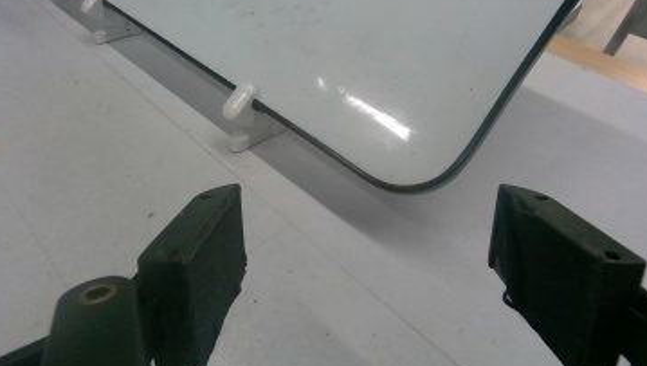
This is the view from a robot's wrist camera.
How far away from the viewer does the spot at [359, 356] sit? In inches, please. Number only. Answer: 6.0
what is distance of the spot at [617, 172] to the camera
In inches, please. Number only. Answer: 9.5
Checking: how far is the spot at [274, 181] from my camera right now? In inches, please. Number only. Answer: 8.5
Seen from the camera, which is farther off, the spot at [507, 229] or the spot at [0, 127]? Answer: spot at [0, 127]
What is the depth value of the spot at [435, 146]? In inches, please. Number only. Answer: 6.8
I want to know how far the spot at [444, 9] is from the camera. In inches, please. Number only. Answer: 7.2
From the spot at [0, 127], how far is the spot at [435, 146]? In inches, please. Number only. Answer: 9.8
